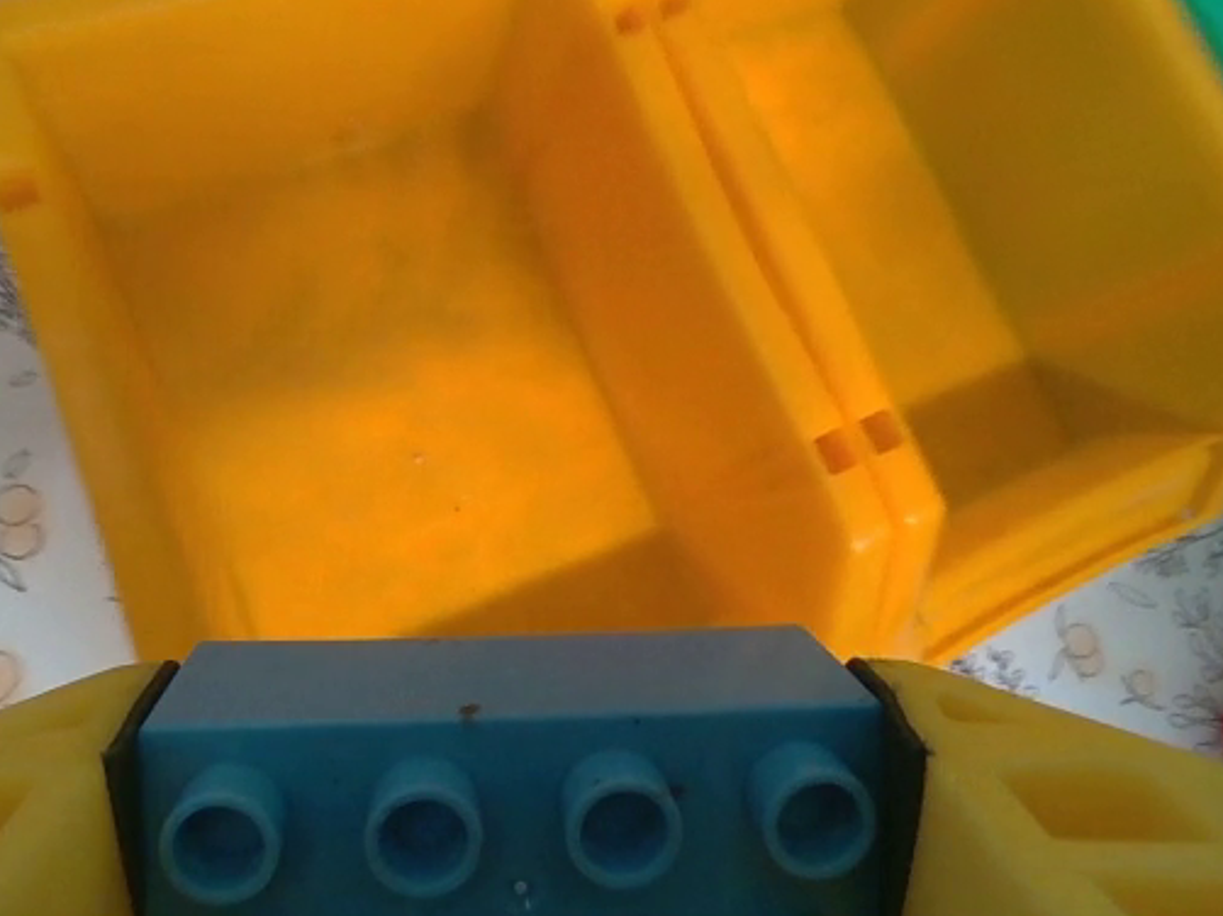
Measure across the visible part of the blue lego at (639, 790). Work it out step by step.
Physical size: about 6.3 cm
Edges: (135, 790), (912, 790)
Size in pixels = 912 - 135 = 777 px
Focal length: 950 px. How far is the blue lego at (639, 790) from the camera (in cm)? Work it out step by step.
Depth = focal length * physical size / size in pixels = 950 * 6.3 / 777 = 7.7 cm
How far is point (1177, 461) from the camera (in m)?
0.216
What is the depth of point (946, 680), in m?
0.085
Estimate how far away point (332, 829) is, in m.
0.073
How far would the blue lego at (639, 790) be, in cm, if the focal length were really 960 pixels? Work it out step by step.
Depth = focal length * physical size / size in pixels = 960 * 6.3 / 777 = 7.8 cm
